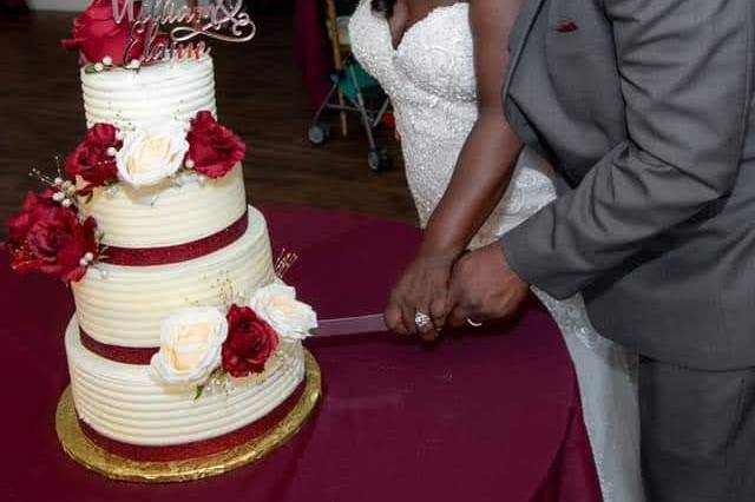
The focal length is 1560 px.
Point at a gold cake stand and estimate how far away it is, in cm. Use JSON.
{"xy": [185, 466], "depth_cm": 190.5}
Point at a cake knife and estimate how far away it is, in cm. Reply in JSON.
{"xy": [350, 325], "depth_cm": 220.7}
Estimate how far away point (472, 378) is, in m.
2.09
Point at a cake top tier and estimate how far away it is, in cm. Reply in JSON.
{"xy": [149, 93], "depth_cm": 179.8}
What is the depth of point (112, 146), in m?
1.80
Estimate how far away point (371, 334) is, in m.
2.22
